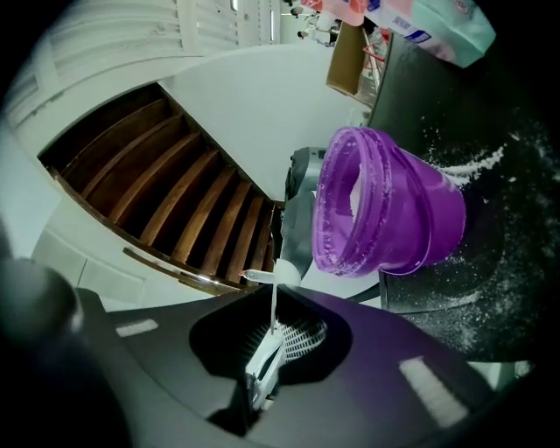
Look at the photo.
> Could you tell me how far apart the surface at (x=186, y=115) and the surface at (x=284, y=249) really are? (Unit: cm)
156.4 centimetres.
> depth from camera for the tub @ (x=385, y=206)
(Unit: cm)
7.2 centimetres.
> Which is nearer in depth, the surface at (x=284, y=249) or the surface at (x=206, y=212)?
The surface at (x=284, y=249).
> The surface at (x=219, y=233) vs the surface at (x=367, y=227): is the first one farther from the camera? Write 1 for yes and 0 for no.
1
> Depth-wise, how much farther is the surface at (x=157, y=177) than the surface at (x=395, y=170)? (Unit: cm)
70.8 centimetres.
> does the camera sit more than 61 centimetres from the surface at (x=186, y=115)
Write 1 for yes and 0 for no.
1
